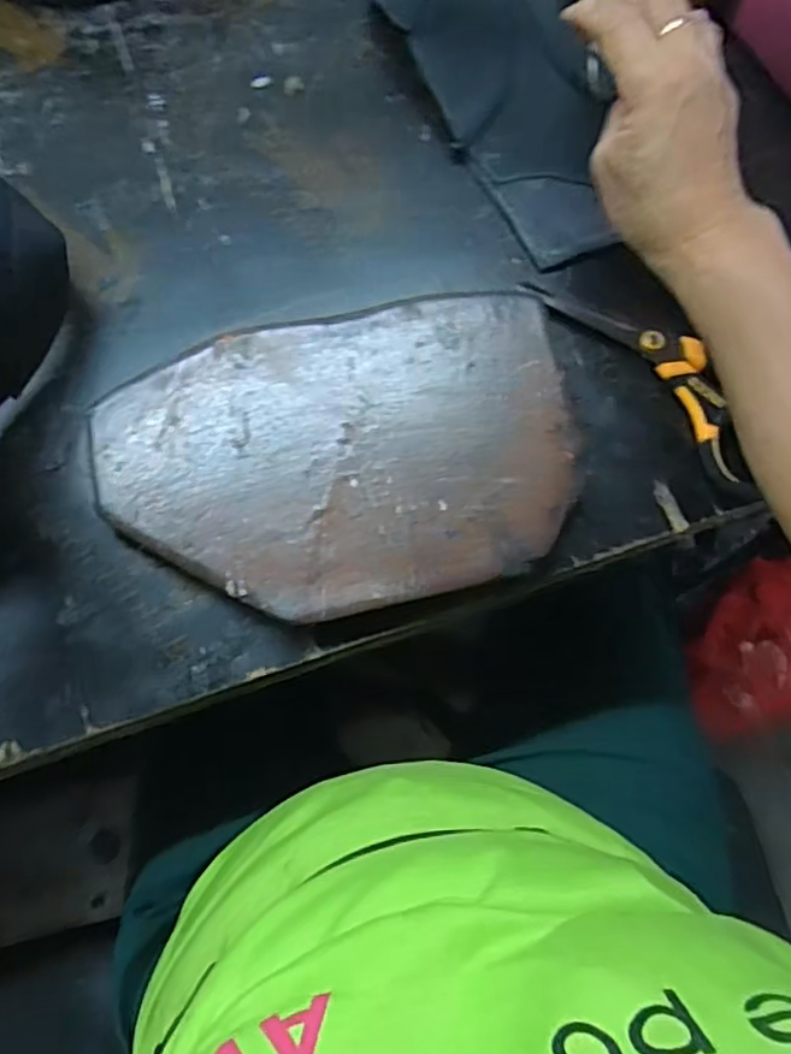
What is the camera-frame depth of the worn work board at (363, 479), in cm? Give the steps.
Edge pixels: (97, 507), (573, 420)
True size parallel to the image plane ≈ 27.6 cm
Size in the image = √((573 - 97)² + (507 - 420)²) = 484 px
Focal length ≈ 700 px
Depth = focal length × true size / size in the image = 700 × 27.6 / 484 = 39.9 cm
